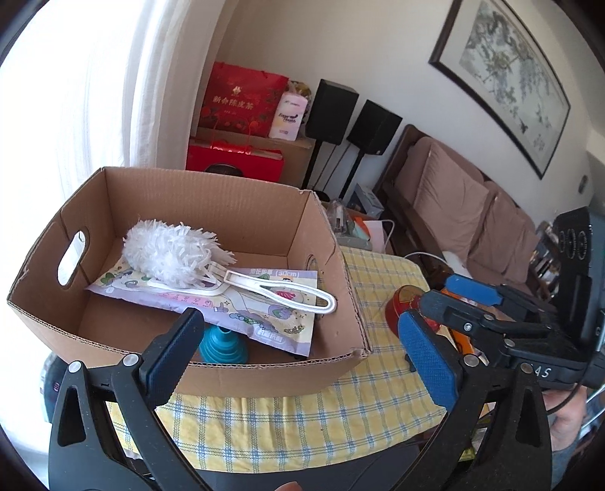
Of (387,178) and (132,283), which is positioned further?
(387,178)

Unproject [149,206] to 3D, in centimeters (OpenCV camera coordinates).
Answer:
(-23.3, -5.7, 30.5)

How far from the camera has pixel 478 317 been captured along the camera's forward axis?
0.10 metres

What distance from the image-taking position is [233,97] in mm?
553

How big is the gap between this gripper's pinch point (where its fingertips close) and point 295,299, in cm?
15.8

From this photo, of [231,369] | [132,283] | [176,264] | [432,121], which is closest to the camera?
[231,369]

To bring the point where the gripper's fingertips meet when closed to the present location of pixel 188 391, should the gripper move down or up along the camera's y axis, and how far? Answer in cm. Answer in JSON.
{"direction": "down", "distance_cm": 12.0}

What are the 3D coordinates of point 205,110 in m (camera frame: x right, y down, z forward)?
(-0.273, -0.384, 0.558)

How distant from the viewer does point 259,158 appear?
618mm

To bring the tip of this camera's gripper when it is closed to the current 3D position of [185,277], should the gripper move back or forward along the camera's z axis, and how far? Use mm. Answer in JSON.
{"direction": "forward", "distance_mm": 93}

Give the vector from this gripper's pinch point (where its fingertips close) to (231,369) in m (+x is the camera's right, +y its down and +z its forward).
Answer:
(-0.044, 0.047, 0.000)

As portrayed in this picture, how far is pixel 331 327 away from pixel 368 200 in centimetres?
94.3

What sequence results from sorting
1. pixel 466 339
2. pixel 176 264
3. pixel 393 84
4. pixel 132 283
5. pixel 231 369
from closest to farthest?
pixel 231 369 < pixel 176 264 < pixel 132 283 < pixel 466 339 < pixel 393 84

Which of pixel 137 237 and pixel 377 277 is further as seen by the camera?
pixel 377 277

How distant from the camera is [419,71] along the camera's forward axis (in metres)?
0.82

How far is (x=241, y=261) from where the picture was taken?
1.255 feet

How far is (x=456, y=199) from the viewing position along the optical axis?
983mm

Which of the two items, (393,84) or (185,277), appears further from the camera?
(393,84)

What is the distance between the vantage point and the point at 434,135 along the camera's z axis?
105.2 cm

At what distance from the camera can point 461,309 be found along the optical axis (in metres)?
0.11

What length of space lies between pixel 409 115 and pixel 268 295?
1.20 m

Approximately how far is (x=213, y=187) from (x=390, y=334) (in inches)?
14.70

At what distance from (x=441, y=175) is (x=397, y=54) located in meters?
0.64

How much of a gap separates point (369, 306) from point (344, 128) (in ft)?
2.17

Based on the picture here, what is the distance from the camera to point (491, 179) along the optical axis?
1.22m

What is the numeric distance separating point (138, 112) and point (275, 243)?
1.009ft

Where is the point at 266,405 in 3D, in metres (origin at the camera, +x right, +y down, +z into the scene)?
(-0.039, 0.191, 0.224)
